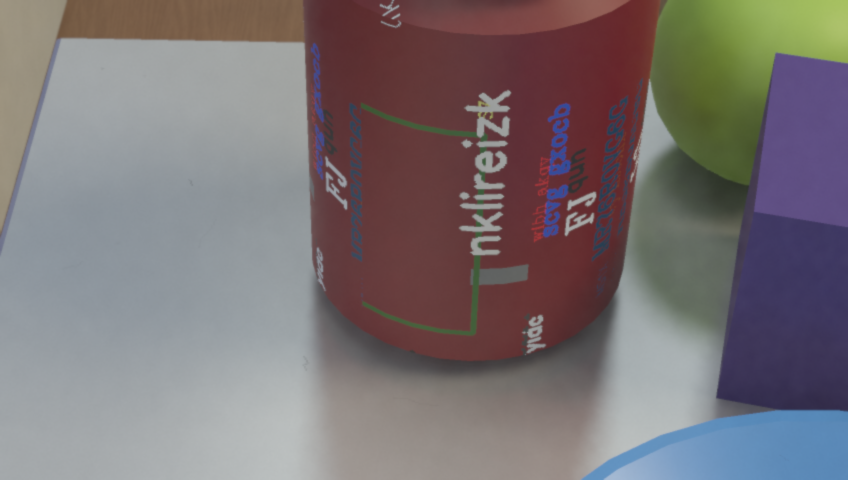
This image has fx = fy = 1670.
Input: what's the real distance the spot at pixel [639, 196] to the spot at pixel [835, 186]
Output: About 0.089 m.
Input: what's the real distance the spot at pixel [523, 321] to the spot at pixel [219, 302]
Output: About 0.077 m.
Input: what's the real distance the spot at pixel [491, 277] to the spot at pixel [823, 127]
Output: About 0.080 m.
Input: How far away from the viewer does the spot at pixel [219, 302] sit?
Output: About 0.404 m.
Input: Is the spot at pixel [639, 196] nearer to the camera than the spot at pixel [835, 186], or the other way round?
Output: The spot at pixel [835, 186].
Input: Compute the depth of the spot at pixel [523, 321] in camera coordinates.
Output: About 0.377 m.
